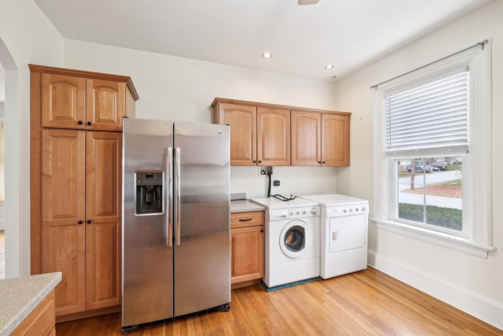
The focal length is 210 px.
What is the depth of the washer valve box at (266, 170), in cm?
312.5
